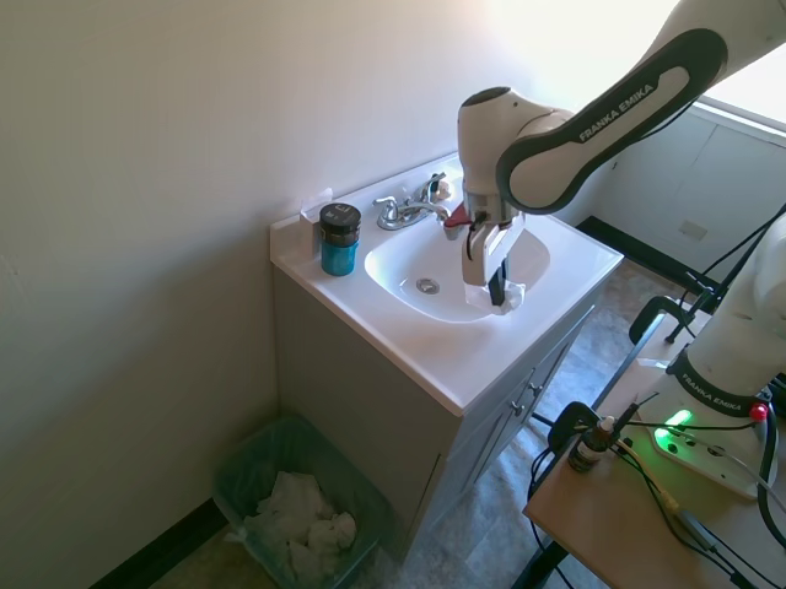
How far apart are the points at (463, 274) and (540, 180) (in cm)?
19.6
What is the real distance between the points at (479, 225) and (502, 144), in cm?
11.4
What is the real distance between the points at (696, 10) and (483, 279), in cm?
38.1
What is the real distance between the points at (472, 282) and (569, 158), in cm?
23.2
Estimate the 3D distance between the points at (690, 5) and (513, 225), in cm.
36.3
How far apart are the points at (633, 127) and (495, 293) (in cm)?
35.9
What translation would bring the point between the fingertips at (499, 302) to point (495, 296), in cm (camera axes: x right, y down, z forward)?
-1.0, -1.1, -1.7
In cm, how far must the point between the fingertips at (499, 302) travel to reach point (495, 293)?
2.8
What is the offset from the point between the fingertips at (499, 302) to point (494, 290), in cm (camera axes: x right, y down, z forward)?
-1.4, -2.1, -2.7
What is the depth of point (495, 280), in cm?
79.2
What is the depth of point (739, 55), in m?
0.48
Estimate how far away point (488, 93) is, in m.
0.63
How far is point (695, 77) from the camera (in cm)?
47.6
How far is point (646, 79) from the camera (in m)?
0.49
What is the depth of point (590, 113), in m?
0.52
